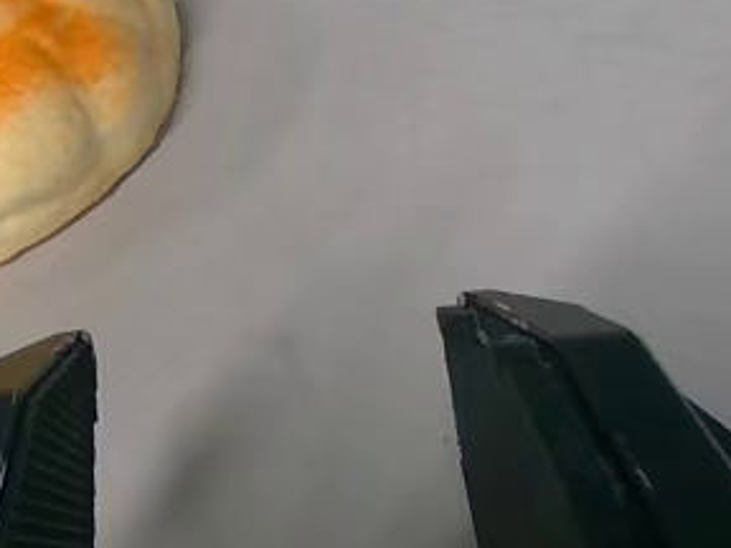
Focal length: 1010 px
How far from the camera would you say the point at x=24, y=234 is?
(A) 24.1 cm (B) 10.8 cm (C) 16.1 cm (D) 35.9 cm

(C)

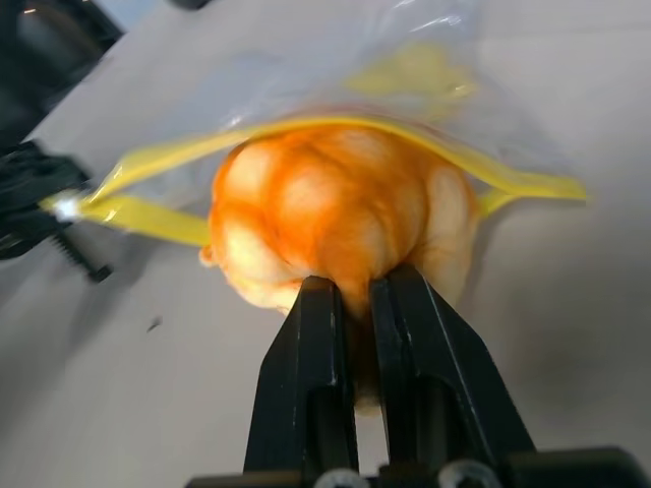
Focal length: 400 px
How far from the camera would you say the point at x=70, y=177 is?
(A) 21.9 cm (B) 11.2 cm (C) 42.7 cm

(A)

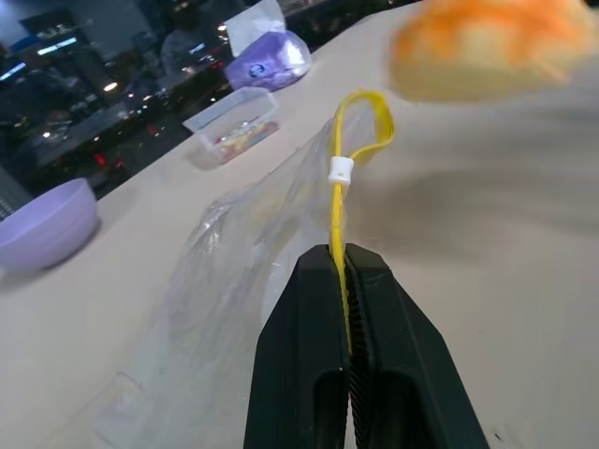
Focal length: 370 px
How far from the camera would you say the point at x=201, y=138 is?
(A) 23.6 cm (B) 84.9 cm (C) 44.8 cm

(C)

